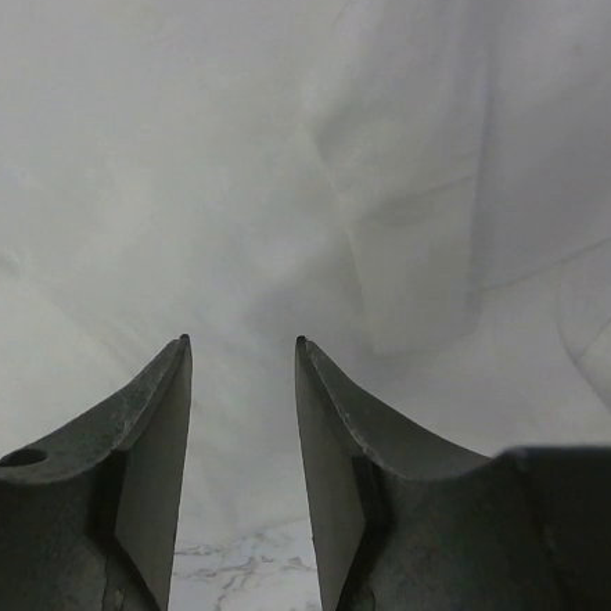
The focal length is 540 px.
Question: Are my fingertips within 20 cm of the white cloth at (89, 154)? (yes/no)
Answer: yes

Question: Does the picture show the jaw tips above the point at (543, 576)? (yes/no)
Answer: yes

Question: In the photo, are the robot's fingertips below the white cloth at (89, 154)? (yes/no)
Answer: yes

